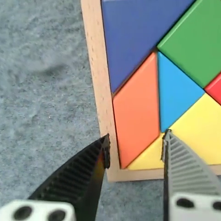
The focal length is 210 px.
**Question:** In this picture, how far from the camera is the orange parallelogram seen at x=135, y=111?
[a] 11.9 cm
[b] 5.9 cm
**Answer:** [a]

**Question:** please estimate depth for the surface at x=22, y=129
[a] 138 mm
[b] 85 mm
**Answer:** [a]

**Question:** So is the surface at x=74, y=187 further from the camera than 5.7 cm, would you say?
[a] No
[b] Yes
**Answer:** [b]

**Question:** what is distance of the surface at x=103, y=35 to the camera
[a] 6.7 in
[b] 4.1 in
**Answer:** [b]

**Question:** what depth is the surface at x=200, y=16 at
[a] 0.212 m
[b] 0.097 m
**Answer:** [b]

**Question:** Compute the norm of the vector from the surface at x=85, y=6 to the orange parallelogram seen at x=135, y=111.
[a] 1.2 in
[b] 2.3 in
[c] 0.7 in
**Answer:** [b]

